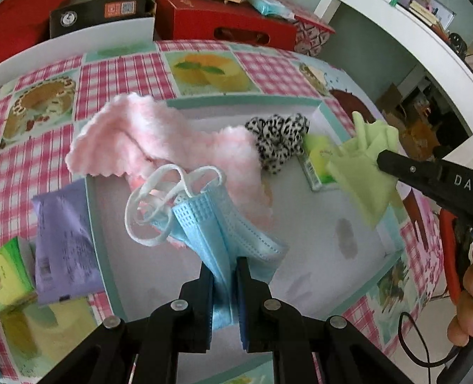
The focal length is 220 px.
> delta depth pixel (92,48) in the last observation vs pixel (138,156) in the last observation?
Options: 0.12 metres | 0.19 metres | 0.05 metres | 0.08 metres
0.12 metres
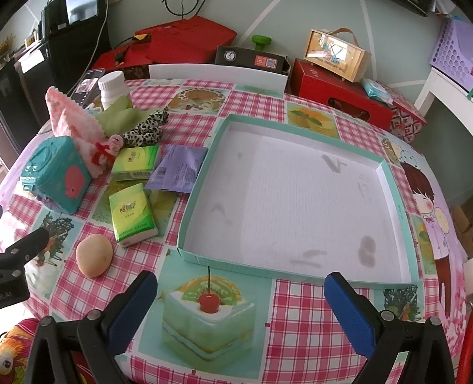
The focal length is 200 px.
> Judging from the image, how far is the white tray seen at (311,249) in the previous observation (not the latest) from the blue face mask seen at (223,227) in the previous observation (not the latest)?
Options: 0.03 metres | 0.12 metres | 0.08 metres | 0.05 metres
0.12 metres
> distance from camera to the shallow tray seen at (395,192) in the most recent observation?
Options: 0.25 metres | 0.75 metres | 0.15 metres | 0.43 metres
0.25 metres
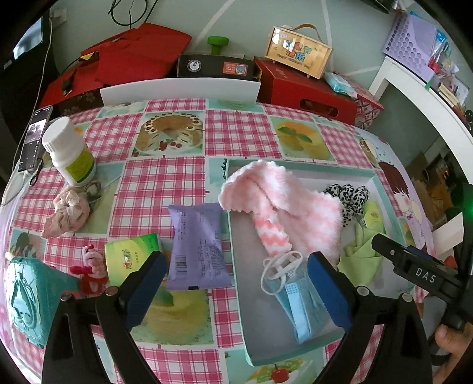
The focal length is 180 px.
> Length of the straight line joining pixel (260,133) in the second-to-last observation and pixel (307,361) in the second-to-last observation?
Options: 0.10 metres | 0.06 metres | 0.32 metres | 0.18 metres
0.32 metres
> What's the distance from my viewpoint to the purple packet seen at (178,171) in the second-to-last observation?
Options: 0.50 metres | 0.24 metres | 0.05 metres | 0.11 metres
0.24 metres
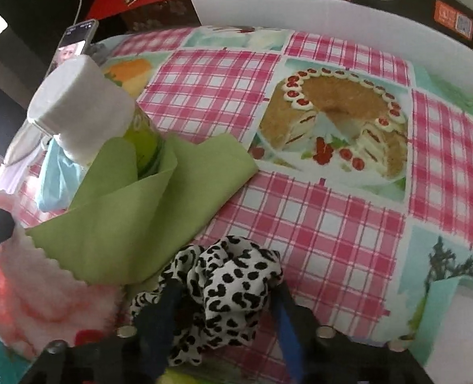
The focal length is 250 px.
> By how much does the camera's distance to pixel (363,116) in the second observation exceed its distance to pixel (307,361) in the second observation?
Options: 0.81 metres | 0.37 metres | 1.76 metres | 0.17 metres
0.37 metres
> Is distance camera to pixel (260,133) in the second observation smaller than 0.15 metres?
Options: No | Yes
No
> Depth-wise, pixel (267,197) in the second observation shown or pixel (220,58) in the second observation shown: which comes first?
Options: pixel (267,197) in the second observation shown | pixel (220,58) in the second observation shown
pixel (267,197) in the second observation shown
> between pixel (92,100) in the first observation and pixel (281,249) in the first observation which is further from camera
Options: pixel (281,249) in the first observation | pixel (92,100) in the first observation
pixel (92,100) in the first observation
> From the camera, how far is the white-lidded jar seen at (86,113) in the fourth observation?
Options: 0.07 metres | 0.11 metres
0.11 metres
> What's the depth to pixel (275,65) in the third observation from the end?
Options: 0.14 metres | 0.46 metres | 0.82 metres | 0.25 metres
0.46 metres
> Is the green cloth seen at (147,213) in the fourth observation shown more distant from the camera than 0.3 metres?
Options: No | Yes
No
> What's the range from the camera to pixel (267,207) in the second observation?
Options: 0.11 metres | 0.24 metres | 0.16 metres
0.24 metres
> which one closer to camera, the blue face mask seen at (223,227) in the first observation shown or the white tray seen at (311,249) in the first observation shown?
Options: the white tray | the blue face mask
the blue face mask
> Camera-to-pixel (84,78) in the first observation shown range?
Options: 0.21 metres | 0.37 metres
0.21 metres
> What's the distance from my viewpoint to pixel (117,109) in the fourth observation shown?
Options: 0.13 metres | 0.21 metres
0.13 metres
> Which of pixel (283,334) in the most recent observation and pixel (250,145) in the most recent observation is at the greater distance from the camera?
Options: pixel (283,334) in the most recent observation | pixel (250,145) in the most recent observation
pixel (250,145) in the most recent observation
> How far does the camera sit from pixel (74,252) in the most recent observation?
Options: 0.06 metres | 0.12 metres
0.12 metres
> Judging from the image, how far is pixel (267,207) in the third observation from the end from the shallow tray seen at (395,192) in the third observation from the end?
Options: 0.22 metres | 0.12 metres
0.22 metres
